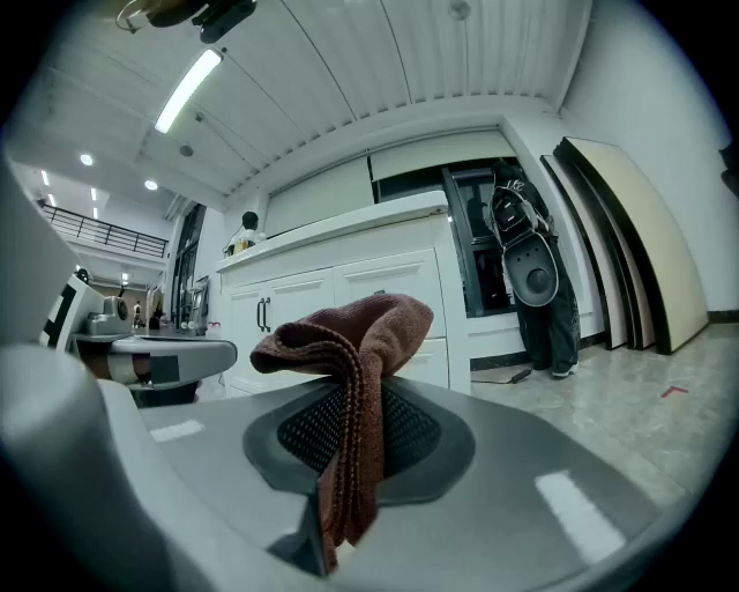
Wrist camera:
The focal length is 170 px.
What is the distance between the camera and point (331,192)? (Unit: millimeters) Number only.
2070
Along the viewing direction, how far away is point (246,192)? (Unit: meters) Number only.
2.472
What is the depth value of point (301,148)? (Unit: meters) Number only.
2.044
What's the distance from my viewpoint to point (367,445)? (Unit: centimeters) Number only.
7.7
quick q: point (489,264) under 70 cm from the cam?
No
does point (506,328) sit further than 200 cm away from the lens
No
